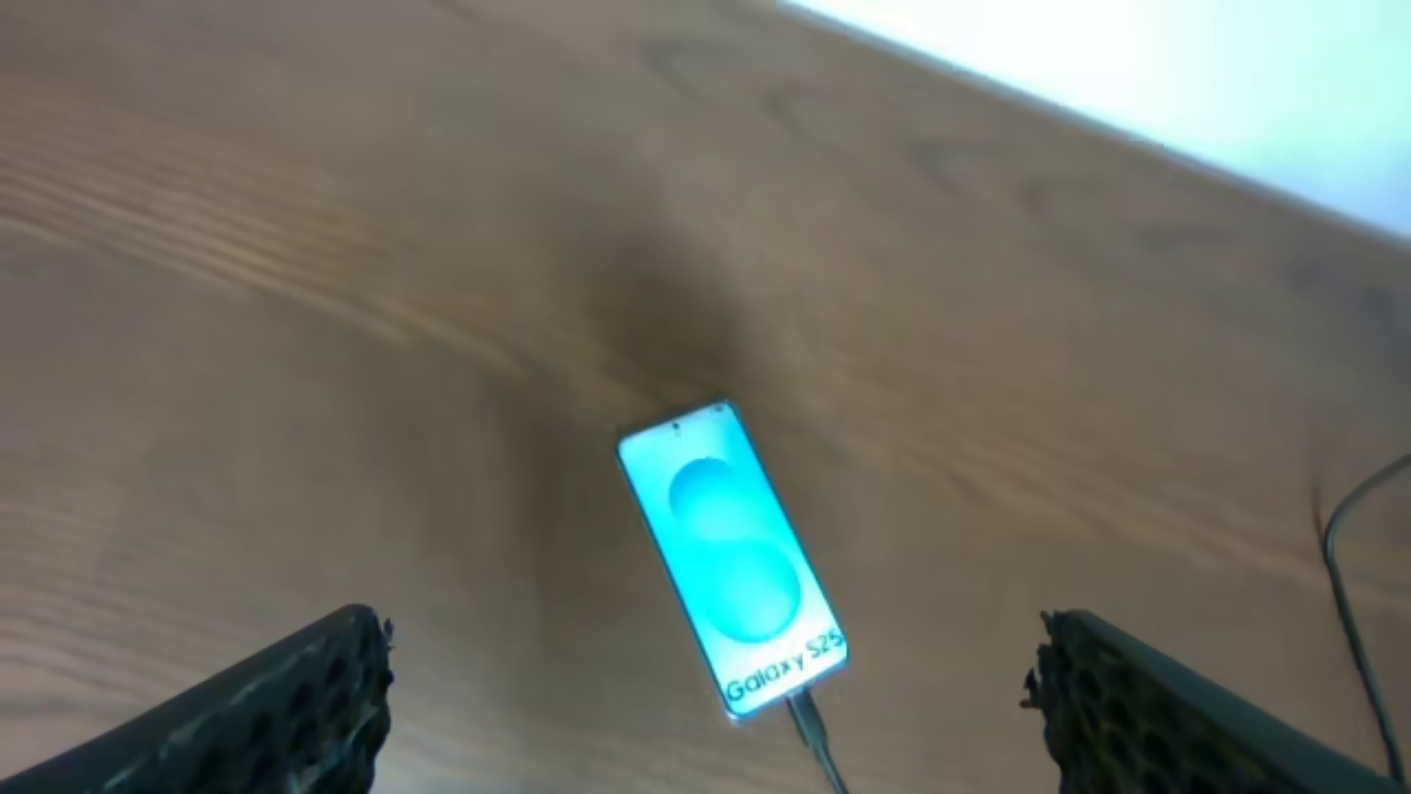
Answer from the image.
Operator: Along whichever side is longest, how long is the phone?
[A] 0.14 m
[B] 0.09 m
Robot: A
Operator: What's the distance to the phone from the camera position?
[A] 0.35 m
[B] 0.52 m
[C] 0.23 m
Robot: A
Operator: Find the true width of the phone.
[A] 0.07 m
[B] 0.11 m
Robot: A
